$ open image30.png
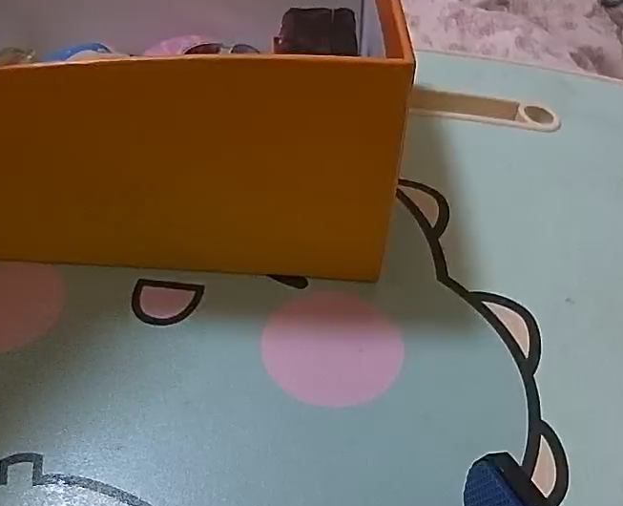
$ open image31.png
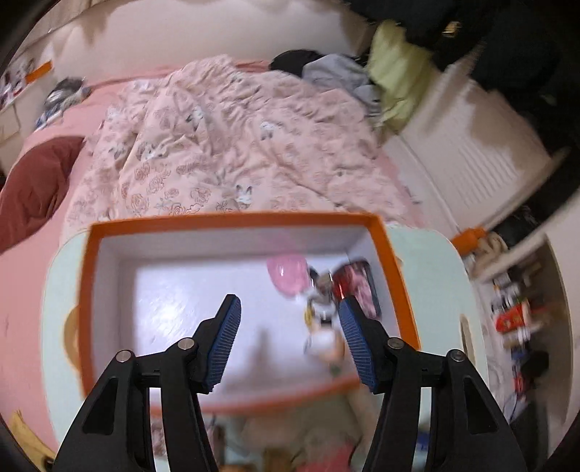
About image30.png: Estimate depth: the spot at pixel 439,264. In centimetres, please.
roughly 16.9 cm

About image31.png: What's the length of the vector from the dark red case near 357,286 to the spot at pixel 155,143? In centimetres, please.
roughly 46.7 cm

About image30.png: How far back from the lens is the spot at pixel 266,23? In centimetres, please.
roughly 22.9 cm

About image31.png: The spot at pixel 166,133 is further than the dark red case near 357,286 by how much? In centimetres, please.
roughly 21.7 cm

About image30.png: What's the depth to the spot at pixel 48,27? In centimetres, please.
roughly 22.8 cm

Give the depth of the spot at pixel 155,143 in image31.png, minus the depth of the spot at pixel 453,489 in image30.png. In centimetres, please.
26.0 cm

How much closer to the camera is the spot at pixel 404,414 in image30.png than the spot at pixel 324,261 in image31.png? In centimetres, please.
9.3 cm

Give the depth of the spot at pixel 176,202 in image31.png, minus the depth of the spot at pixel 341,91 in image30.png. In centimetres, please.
20.4 cm

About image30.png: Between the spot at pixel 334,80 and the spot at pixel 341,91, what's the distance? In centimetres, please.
roughly 0.3 cm

